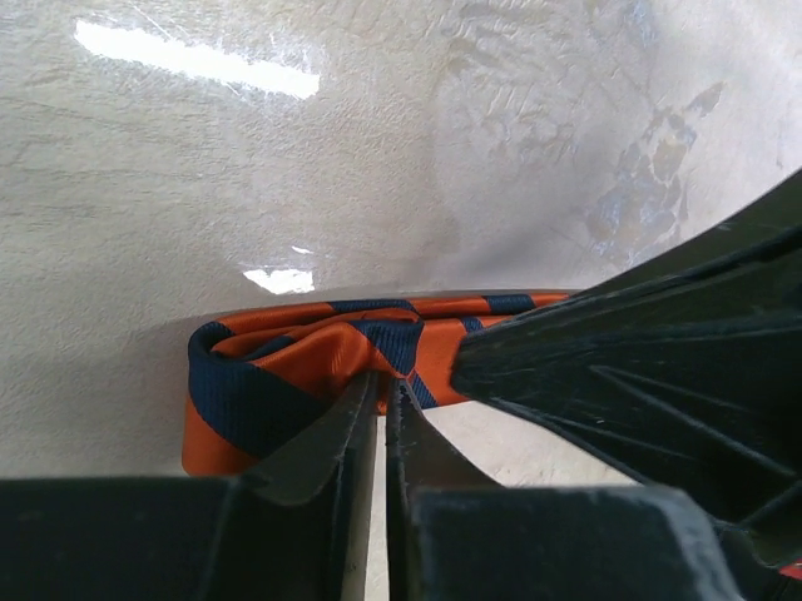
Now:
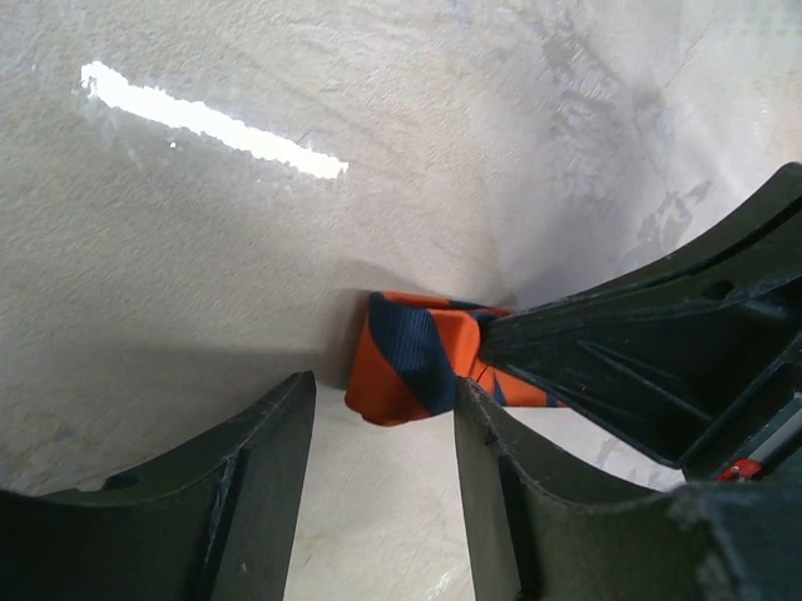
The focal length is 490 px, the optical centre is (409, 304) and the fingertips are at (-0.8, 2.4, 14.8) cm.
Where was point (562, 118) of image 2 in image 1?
[466, 44]
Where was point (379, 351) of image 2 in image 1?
[204, 421]
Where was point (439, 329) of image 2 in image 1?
[286, 376]
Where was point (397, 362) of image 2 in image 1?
[222, 429]
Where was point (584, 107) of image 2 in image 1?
[502, 22]
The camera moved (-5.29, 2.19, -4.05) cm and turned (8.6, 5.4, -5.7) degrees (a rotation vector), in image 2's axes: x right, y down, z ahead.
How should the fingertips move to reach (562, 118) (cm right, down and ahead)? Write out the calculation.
In image 1: (466, 44)
Lens distortion: small
With the camera's turn undone = (466, 44) rotated by (-8.6, -5.4, 5.7) degrees = (438, 138)
Parallax in x = 438 - 562 = -124 px
Pixels from centre = 438 - 409 = 29 px
Depth = (focal length · move right - pixels from centre · move ahead) / parallax = (490 · (-5.29) - 29 · (-4.05)) / (-124) = (-2592.1 - (-117.45)) / (-124) = -2474.65 / (-124) = 20.0 cm
Right of the camera = (x - centre x) · depth / focal length = (562 - 409) · 20.0 / 490 = 6.2 cm
Down from the camera = (y - centre y) · depth / focal length = (118 - 304) · 20.0 / 490 = -7.6 cm
From the fingertips = (right, down, depth) - fingertips = (6.2, -7.6, 20.0) - (-0.8, 2.4, 14.8) = (7.0, -10.0, 5.2) cm
Between the fingers? no
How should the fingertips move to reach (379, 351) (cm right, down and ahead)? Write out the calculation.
In image 1: (204, 421)
Lens distortion: small
With the camera's turn undone = (204, 421) rotated by (-8.6, -5.4, 5.7) degrees = (120, 484)
Parallax in x = 120 - 379 = -259 px
Pixels from centre = 120 - 409 = -289 px
Depth = (focal length · move right - pixels from centre · move ahead) / parallax = (490 · (-5.29) - (-289) · (-4.05)) / (-259) = (-2592.1 - 1170.45) / (-259) = -3762.55 / (-259) = 14.5 cm
Right of the camera = (x - centre x) · depth / focal length = (379 - 409) · 14.5 / 490 = -0.9 cm
Down from the camera = (y - centre y) · depth / focal length = (351 - 304) · 14.5 / 490 = 1.4 cm
From the fingertips = (right, down, depth) - fingertips = (-0.9, 1.4, 14.5) - (-0.8, 2.4, 14.8) = (-0.1, -1.0, -0.3) cm
Between the fingers? maybe
